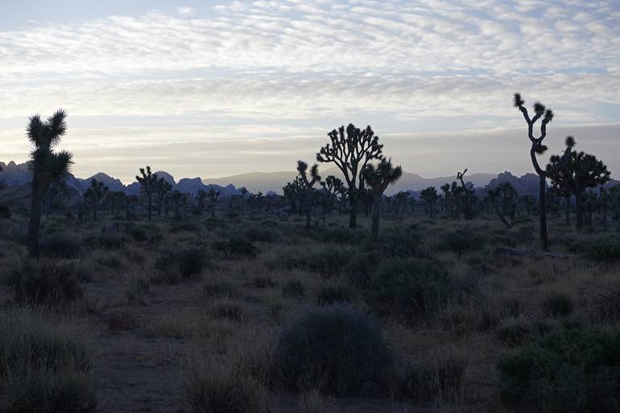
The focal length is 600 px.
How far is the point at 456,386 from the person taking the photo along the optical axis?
673 centimetres

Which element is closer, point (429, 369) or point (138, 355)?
point (429, 369)

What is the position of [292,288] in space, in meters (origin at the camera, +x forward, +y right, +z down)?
(14.07, -0.41, 1.94)

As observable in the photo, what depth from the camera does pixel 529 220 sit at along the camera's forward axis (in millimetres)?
62562

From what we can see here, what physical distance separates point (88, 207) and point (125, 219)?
43.5 ft

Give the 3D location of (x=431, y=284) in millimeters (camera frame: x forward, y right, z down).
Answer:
(11164, 2269, 1462)

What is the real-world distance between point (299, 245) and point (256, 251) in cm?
354

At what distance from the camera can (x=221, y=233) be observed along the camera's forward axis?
35.6 m

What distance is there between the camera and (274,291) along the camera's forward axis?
14312 millimetres

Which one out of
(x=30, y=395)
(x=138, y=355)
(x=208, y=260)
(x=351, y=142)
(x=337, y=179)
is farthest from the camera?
(x=337, y=179)

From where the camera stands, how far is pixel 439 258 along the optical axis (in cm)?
1997

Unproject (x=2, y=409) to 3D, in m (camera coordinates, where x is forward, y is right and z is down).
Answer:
(5.57, -2.87, 1.90)

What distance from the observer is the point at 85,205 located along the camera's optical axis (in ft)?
231

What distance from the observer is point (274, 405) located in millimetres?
6199

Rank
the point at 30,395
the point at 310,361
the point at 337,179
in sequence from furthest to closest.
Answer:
the point at 337,179 → the point at 310,361 → the point at 30,395

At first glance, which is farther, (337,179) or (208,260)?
(337,179)

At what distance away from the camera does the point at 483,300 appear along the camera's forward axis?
1136 cm

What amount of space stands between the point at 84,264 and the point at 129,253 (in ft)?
14.8

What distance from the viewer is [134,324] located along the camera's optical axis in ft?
34.1

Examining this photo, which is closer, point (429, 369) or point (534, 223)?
point (429, 369)

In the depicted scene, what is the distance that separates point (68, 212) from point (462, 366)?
73327 mm

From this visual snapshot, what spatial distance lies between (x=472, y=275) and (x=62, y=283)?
9119 millimetres

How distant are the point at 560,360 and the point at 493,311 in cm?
435
